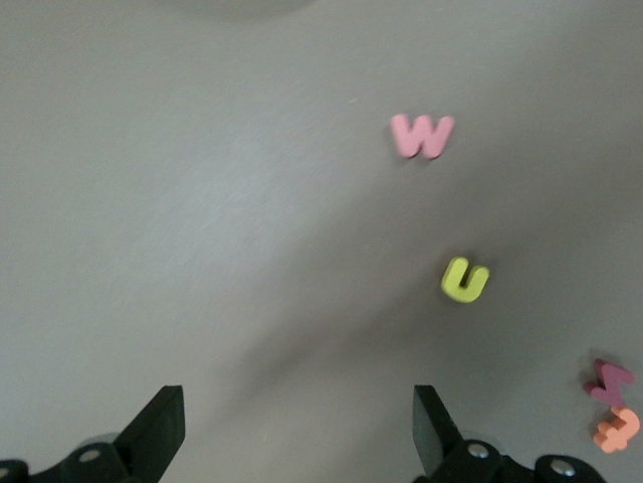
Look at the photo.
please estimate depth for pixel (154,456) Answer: about 12.3 cm
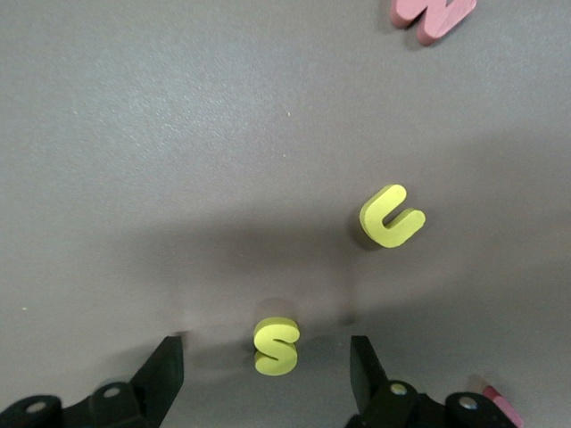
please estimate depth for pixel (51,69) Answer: about 13.6 cm
